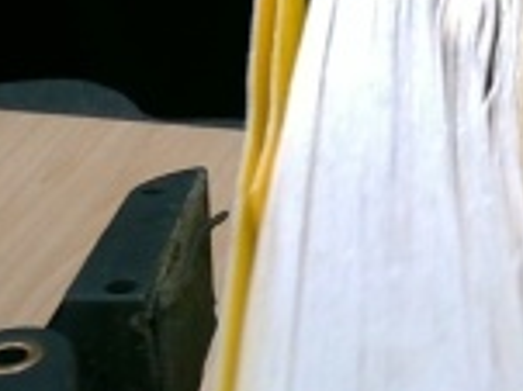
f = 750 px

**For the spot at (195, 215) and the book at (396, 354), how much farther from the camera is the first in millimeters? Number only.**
34

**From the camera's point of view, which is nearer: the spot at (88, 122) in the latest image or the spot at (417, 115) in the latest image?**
spot at (417, 115) in the latest image

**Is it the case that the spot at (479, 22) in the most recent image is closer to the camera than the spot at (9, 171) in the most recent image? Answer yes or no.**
Yes.

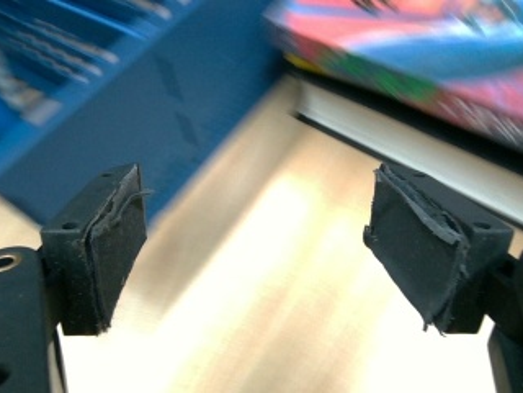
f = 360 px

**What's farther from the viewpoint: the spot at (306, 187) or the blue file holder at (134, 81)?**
spot at (306, 187)

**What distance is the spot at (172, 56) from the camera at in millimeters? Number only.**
156

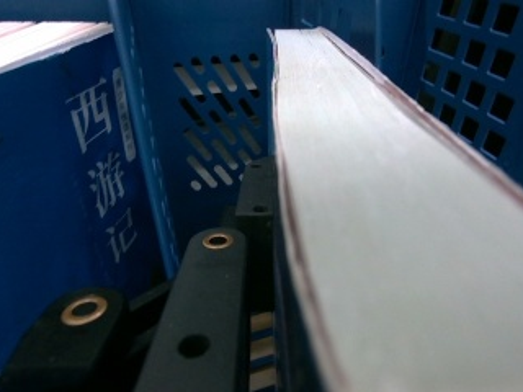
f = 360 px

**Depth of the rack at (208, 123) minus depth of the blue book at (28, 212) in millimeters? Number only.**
96

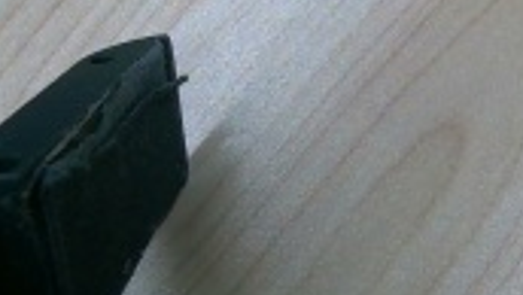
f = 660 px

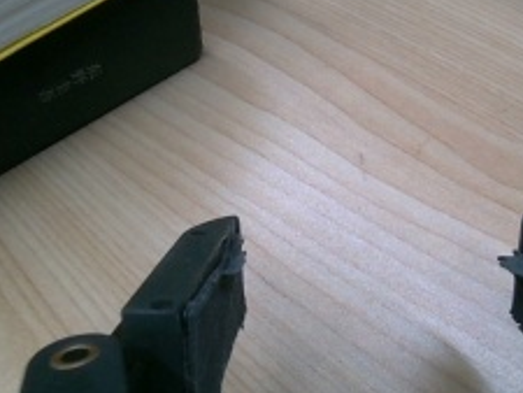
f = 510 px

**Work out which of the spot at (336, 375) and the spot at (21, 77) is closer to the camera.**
spot at (336, 375)

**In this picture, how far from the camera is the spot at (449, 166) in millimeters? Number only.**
145

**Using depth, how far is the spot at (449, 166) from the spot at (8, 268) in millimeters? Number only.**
122

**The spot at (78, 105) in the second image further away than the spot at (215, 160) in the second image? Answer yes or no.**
No.

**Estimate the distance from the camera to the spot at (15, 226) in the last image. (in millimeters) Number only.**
143

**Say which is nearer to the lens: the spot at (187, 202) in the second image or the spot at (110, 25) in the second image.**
spot at (110, 25) in the second image

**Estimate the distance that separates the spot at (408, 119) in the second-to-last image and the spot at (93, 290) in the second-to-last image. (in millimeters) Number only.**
52

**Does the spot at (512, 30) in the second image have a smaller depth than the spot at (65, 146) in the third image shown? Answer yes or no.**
No.

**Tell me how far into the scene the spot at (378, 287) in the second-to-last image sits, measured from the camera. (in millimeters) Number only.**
95

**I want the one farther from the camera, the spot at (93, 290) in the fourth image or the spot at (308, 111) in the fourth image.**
spot at (308, 111) in the fourth image

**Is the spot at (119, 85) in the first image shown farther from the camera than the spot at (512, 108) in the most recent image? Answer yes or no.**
Yes.

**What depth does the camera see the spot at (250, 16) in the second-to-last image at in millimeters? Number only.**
113

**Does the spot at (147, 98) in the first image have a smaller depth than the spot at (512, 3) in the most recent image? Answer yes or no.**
No.

